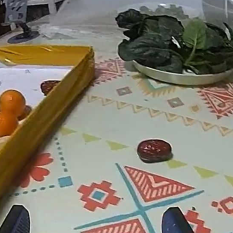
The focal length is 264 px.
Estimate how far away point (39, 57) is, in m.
0.409
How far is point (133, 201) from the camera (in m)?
0.211
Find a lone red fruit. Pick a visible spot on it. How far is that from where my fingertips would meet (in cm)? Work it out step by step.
Where the fingertips would meet: pixel (96, 214), depth: about 12.9 cm
Lone red fruit: pixel (154, 150), depth: about 23.3 cm
Forward = object depth - fingertip depth = 23.3 - 12.9 = 10.4 cm
Right of the fingertips: about 5.2 cm
Down from the fingertips: about -3.0 cm
Total distance = sqrt(forward^2 + right^2 + down^2) = sqrt(10.4^2 + 5.2^2 + (-3.0)^2) = 12.0 cm
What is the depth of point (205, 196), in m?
0.204
